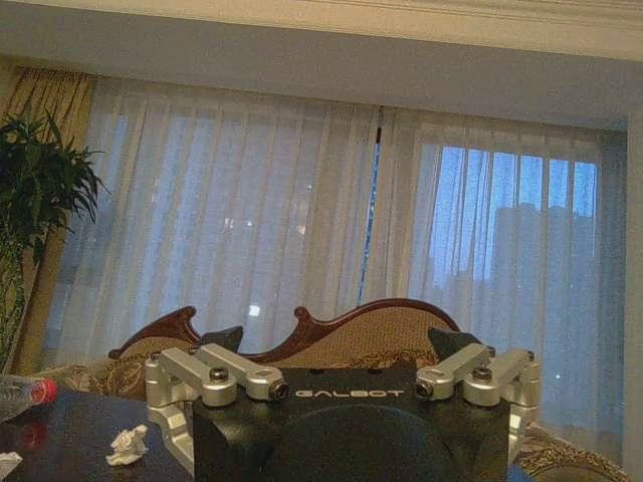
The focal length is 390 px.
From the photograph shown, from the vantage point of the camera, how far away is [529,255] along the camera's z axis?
8.269 ft

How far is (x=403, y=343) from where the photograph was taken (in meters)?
1.777

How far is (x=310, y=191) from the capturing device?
2657mm

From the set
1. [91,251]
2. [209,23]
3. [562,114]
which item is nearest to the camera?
[209,23]

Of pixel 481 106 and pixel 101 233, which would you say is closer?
pixel 481 106

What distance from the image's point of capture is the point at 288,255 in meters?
2.607

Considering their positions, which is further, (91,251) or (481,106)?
(91,251)

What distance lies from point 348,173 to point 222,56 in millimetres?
1047

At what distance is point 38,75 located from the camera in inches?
106.15

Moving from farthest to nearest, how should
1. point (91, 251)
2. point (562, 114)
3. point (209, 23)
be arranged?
point (91, 251)
point (562, 114)
point (209, 23)

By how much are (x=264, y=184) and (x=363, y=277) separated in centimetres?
91.5

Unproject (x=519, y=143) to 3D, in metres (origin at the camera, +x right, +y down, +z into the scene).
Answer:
(1.369, -0.681, 2.645)

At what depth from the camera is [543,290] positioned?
2473 mm

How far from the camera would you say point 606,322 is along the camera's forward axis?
7.824ft

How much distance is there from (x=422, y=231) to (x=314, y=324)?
1.096 m

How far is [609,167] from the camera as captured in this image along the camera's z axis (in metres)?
2.564

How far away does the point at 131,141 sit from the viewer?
2.756 metres

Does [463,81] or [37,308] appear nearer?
[463,81]

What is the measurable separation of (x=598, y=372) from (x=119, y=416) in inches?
106.16

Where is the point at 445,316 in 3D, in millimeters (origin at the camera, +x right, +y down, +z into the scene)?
(614, 353, 1884)

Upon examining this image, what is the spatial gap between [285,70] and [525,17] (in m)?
1.223

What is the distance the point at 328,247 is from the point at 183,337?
3.567 feet

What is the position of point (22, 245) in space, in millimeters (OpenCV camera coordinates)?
(-1489, 11, 1963)
